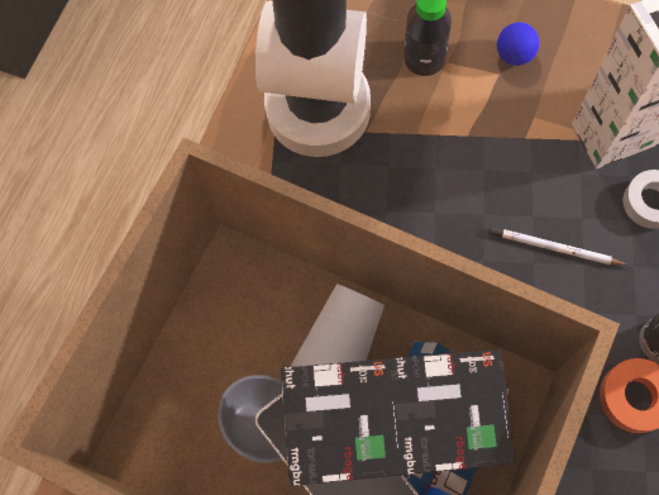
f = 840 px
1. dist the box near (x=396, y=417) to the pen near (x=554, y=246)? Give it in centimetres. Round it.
~30 cm
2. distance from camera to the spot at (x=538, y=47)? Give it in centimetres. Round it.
~92 cm
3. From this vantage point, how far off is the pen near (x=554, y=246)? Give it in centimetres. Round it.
~86 cm
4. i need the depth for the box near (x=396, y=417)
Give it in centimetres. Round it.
~66 cm
